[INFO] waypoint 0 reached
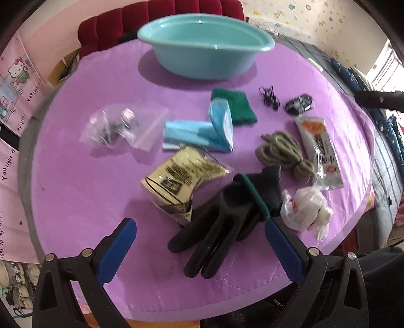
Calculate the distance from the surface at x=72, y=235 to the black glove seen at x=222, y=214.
about 0.206 metres

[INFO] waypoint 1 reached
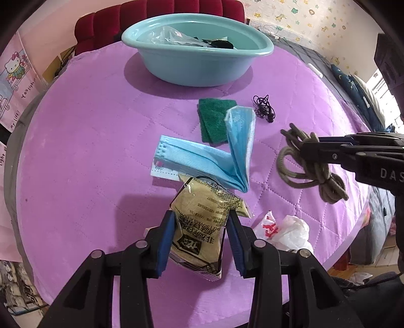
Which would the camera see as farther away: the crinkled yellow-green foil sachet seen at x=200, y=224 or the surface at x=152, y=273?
the crinkled yellow-green foil sachet seen at x=200, y=224

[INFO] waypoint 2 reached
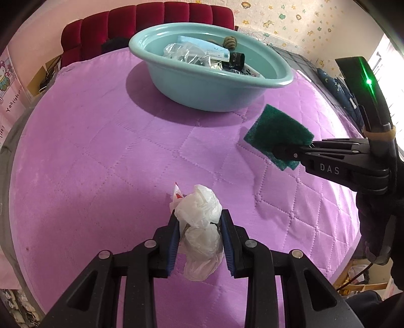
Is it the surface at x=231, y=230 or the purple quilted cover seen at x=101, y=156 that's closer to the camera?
the surface at x=231, y=230

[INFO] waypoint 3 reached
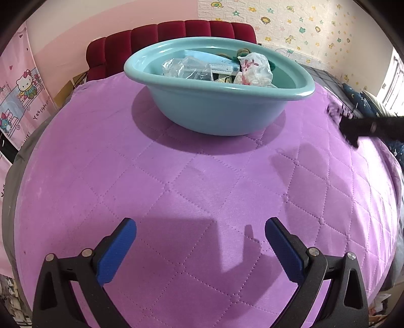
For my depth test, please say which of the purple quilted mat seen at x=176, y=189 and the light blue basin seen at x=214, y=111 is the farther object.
the purple quilted mat

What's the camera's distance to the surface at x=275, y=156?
about 0.186 metres

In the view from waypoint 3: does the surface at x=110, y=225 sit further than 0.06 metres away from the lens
yes

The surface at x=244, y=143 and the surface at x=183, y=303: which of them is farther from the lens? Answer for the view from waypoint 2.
the surface at x=244, y=143

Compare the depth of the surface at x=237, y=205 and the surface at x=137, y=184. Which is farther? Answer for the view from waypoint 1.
the surface at x=137, y=184

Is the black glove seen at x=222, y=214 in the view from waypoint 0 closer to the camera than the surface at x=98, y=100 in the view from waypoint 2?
yes

